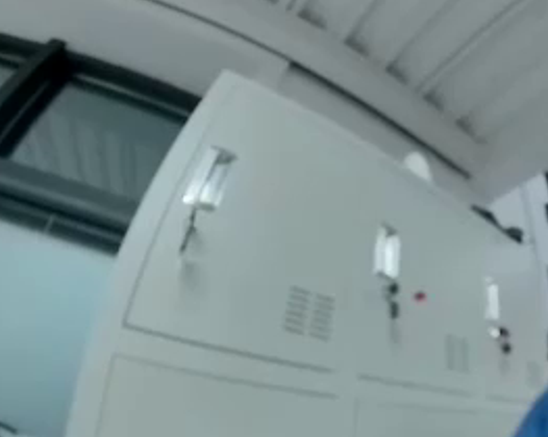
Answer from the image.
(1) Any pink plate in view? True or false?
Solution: False.
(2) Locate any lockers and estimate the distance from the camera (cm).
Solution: (x=261, y=340), 36.2 cm
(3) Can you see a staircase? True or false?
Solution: False.
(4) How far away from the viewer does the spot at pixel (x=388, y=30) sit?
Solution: 136.1 cm.
